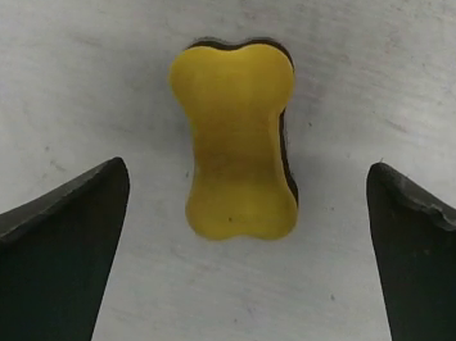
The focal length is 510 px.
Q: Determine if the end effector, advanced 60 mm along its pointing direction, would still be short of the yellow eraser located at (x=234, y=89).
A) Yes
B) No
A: B
